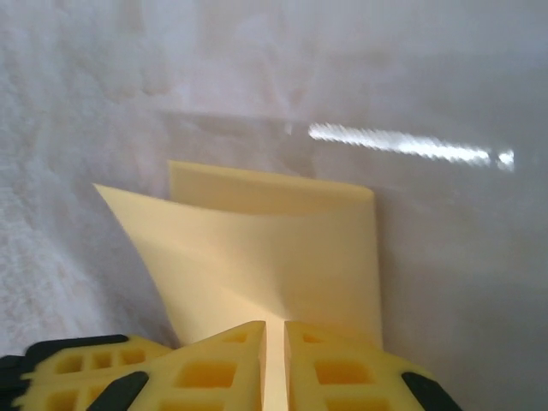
From the lens, pixel (387, 304) is about 9 cm away.
From the lens, pixel (527, 378) is about 7 cm away.
From the lens, pixel (47, 330) is about 29 cm away.
From the lens, pixel (179, 57) is about 12 cm away.
From the lens, pixel (470, 206) is about 7 cm away.
